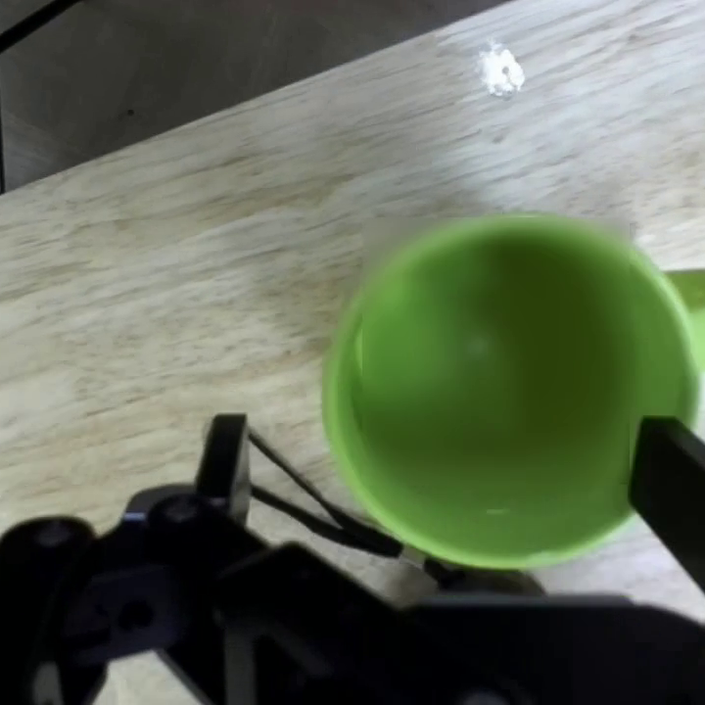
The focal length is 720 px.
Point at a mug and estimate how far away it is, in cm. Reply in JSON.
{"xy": [522, 339], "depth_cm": 24.5}
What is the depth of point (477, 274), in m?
0.24
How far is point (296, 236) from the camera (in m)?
0.26
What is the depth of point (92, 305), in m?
0.27
